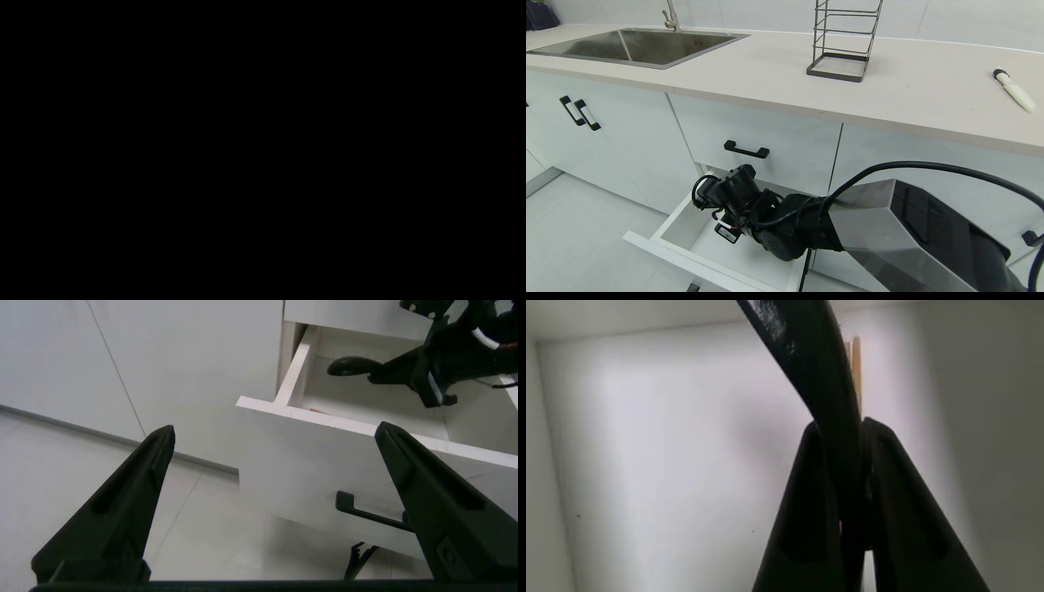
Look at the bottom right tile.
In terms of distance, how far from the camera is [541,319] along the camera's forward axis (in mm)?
222

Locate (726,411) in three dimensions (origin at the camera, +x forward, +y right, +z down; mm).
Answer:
(262, -35, -20)

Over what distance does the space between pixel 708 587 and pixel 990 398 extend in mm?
222

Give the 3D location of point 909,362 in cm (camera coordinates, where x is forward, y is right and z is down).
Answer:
(28.4, 8.4, -5.6)

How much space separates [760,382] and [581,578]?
0.147 m

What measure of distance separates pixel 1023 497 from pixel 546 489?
28.9cm

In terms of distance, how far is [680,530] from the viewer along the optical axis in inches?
9.76

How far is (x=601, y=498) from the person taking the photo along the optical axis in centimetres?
24.2

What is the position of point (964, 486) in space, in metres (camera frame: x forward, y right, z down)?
(0.278, 0.119, 0.028)

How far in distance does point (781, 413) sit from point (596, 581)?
0.450 feet

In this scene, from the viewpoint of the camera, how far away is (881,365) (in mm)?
281

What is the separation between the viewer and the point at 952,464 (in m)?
0.279

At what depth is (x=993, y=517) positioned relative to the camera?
10.95 inches

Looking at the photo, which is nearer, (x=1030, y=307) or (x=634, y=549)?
(x=634, y=549)

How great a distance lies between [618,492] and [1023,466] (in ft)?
0.856

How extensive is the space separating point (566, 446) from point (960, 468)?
23.9 cm

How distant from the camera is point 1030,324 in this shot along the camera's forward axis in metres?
0.302

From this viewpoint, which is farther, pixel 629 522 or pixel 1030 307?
pixel 1030 307

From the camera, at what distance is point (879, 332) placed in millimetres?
284

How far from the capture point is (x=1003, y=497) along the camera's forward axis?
0.922 ft
